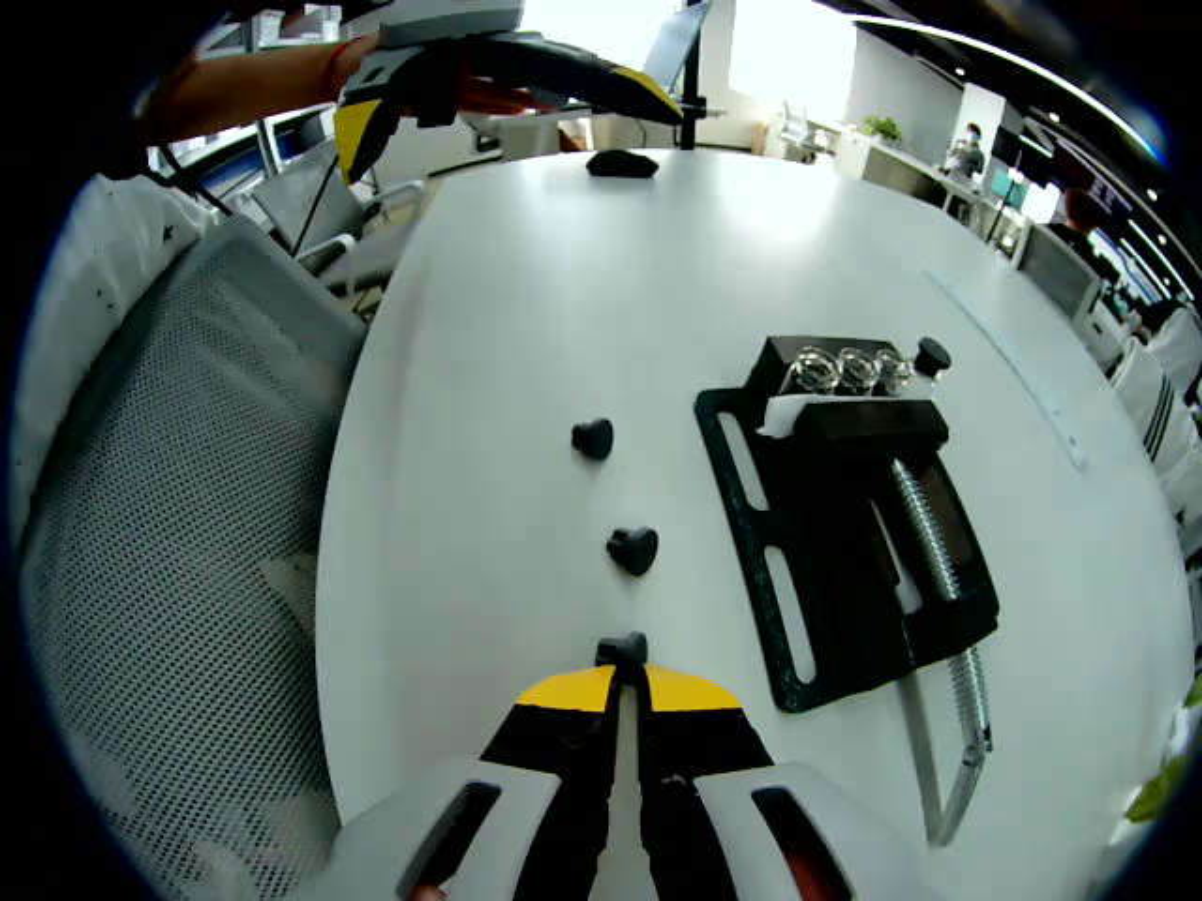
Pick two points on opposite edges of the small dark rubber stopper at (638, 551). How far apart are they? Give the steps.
Physical size ≈ 1.8 cm
Edges: (609, 551), (656, 551)
Size in pixels = 656 − 609 = 47 px
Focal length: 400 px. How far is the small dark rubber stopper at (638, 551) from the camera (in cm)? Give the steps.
Distance = focal length × physical size / size in pixels = 400 × 1.8 / 47 = 15.3 cm
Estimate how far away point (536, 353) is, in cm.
21.8
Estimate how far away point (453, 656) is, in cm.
13.3
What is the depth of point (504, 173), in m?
0.451
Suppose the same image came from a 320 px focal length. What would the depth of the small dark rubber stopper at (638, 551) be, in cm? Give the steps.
Distance = focal length × physical size / size in pixels = 320 × 1.8 / 47 = 12.3 cm
